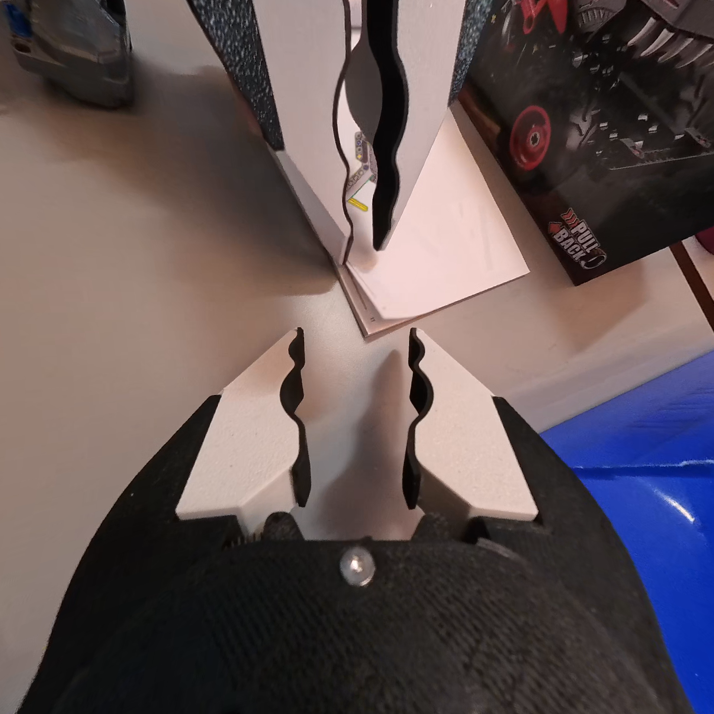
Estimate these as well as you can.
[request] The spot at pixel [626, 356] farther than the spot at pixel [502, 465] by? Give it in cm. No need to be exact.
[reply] 14 cm
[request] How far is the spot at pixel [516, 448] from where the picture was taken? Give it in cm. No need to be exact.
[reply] 7 cm
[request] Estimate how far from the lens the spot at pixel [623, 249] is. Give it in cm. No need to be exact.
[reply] 18 cm
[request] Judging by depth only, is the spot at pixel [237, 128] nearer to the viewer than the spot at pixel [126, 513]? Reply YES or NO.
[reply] NO
